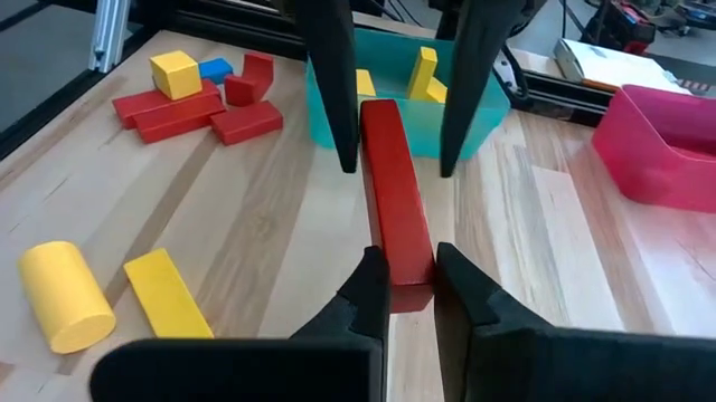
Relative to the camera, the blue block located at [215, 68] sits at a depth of 37.9 centimeters.
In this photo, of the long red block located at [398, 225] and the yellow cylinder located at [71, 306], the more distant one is the yellow cylinder.
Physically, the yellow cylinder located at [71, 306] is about 6.6 centimeters in length.
